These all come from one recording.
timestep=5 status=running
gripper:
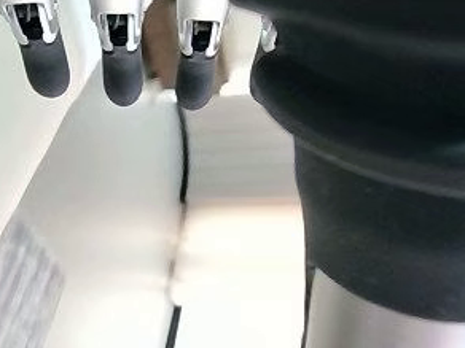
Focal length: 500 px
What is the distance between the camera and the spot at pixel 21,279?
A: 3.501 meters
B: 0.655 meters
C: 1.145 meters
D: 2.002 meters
C
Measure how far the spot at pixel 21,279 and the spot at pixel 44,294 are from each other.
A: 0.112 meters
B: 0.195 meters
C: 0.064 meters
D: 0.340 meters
A
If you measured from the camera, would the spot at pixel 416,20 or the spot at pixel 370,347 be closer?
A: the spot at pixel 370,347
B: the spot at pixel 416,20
B
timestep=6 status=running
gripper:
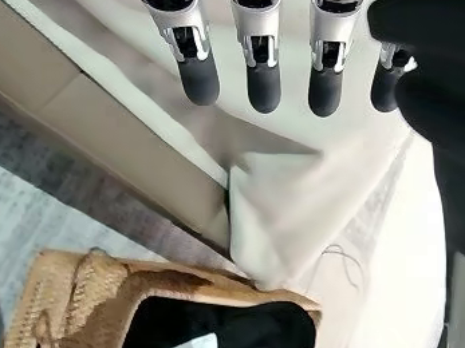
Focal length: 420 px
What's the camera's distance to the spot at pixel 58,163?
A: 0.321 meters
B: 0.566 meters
B
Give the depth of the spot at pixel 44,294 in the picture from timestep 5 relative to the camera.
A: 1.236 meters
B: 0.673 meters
A
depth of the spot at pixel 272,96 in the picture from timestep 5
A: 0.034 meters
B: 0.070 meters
B
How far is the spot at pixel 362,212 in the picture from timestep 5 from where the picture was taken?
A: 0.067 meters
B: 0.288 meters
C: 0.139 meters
A
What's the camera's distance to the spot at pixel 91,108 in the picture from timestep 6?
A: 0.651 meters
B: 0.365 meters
B
